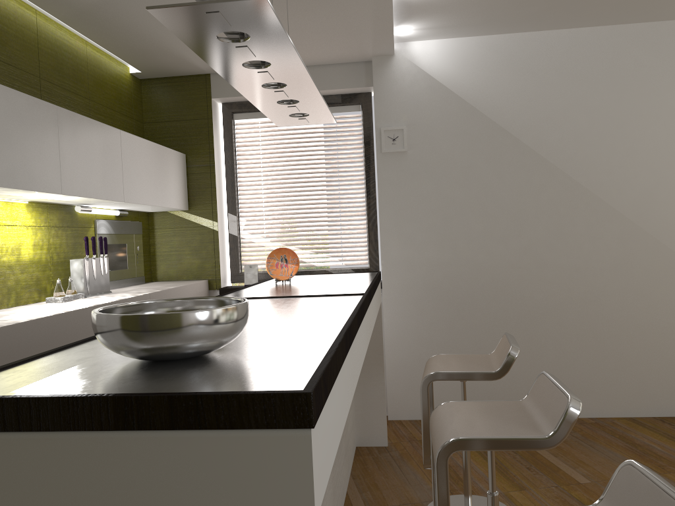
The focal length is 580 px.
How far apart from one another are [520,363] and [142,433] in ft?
12.2

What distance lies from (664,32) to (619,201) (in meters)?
1.20

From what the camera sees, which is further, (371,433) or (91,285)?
(371,433)

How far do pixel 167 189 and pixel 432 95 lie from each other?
79.2 inches

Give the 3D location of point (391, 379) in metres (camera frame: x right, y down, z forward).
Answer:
(0.40, 0.93, 4.30)

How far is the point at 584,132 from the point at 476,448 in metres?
3.06

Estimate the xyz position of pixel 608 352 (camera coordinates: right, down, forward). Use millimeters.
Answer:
(1912, 701, 4130)

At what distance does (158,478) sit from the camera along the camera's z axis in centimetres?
88

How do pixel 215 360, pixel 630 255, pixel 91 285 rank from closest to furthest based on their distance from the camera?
pixel 215 360 < pixel 91 285 < pixel 630 255

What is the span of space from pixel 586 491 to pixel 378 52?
3058mm

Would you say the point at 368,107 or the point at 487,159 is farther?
the point at 368,107

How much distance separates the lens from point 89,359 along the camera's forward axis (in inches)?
47.6

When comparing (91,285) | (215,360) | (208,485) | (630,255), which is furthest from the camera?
(630,255)

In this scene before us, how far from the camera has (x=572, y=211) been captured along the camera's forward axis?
4130mm

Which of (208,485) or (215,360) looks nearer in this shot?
(208,485)

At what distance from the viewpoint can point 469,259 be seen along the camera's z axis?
13.8 ft

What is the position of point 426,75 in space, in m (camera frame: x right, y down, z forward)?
(0.64, -1.28, 4.21)

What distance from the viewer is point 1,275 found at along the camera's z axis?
288cm

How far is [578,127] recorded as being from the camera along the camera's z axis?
13.5 feet

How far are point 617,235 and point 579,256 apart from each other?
297 mm

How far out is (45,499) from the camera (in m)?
0.90

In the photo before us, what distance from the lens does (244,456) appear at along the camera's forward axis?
86 cm

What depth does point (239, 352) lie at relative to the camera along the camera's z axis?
1204 millimetres
